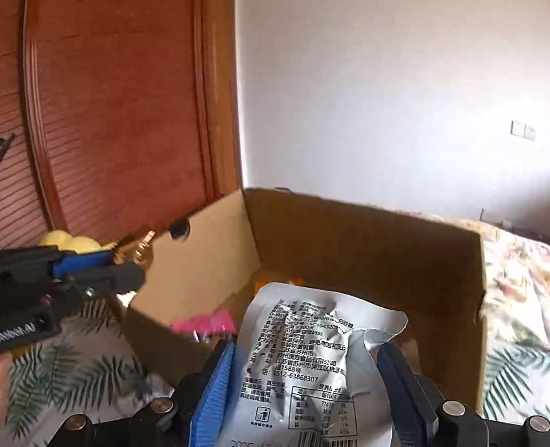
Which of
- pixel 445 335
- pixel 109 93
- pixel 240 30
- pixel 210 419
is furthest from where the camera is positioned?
pixel 240 30

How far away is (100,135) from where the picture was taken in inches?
32.28

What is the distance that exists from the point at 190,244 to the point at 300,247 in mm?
142

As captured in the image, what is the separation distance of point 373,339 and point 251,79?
2258mm

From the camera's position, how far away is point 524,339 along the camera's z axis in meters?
0.539

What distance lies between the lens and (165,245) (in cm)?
30.8

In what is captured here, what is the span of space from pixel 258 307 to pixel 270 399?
0.133 feet

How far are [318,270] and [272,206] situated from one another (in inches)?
4.04

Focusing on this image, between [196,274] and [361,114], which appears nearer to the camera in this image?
[196,274]

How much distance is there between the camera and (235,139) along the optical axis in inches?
88.40

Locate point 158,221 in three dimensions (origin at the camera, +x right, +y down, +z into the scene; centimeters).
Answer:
(-43.6, -1.8, 109.9)

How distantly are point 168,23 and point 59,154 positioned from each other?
60.1cm

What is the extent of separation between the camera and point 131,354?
0.312 meters

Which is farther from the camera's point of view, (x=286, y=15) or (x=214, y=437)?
(x=286, y=15)

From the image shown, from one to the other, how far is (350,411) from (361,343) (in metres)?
0.027

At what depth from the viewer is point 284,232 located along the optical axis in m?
0.402

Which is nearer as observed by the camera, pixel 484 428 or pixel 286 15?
pixel 484 428

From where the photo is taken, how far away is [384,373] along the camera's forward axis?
0.301 feet

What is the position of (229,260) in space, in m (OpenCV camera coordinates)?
(-0.059, 0.047, 0.392)

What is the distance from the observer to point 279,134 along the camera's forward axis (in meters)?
2.155

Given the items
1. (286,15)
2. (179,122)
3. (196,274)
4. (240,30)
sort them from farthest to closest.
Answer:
(240,30), (286,15), (179,122), (196,274)

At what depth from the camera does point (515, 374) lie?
22.6 cm

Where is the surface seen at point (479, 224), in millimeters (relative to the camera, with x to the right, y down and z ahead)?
(820, -22, 1055)
